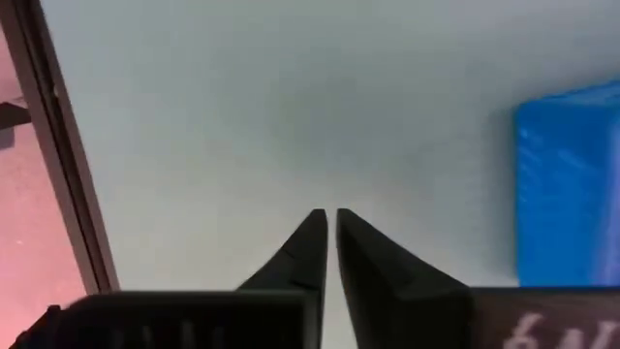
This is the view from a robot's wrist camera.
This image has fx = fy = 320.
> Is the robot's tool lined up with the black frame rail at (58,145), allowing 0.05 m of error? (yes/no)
no
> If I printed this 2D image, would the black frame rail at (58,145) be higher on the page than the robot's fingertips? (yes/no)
Yes.
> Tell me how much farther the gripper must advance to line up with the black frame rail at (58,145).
0.030 m in the pointing direction.
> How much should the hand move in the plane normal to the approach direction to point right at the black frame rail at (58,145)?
You'd move 0.115 m to the left and 0.021 m up.
